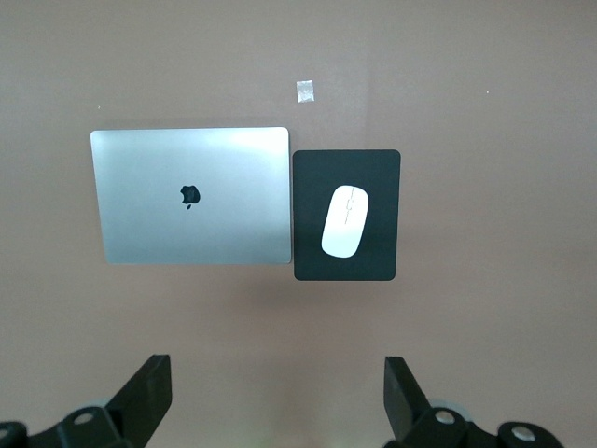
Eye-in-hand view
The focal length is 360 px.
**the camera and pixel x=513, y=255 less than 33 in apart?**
Yep

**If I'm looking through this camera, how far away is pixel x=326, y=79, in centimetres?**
52.3 cm.

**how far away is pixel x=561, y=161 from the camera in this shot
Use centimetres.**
Estimated at 53.5 cm.

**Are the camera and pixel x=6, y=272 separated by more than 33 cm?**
Yep

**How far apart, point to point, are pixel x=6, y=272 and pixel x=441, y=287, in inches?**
About 28.6 in, straight-line.

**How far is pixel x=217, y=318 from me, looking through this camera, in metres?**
It's roughly 0.609 m from the lens.

